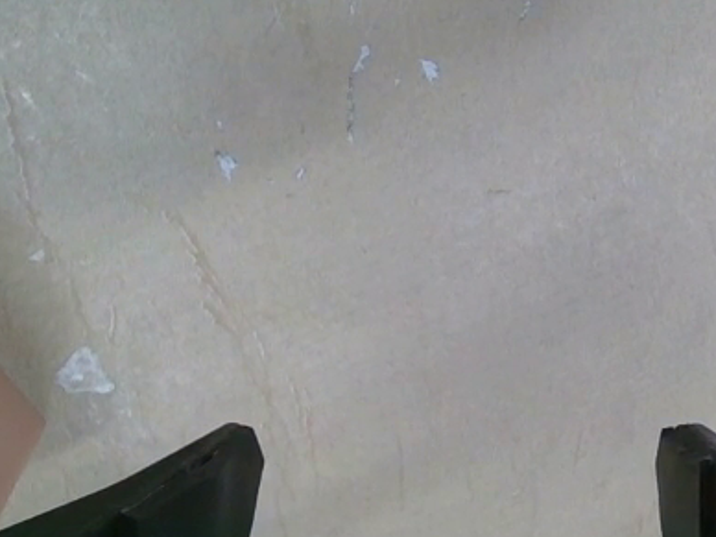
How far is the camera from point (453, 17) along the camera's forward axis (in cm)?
25.5

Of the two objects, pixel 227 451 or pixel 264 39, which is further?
pixel 264 39

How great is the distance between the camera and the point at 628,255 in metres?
0.287

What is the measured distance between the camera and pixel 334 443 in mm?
299

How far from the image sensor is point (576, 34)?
260 mm

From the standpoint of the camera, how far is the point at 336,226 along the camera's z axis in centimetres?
27.4

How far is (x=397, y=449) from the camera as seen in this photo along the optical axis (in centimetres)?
30.3

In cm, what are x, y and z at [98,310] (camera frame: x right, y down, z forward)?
(-8.2, 1.4, 27.6)

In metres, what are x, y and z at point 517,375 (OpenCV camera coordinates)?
(0.061, 0.041, 0.298)

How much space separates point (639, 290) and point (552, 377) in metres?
0.048

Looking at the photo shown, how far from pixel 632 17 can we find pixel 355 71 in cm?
9.5

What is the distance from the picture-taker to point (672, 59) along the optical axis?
0.869 feet

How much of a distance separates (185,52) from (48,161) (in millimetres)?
52

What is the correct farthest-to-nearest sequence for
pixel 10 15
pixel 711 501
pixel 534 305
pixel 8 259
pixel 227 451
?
pixel 534 305 → pixel 8 259 → pixel 10 15 → pixel 227 451 → pixel 711 501

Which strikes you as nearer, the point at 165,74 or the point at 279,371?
the point at 165,74

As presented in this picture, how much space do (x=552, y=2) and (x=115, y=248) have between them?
6.34 inches

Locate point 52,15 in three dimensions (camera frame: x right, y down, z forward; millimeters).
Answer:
(-84, -71, 248)

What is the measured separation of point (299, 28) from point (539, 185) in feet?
0.309

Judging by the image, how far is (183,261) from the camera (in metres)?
0.273

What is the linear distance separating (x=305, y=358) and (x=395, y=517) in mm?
78

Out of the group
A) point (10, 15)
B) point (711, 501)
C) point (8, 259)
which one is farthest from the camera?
point (8, 259)

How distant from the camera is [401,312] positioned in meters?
0.286

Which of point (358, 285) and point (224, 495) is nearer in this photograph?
point (224, 495)
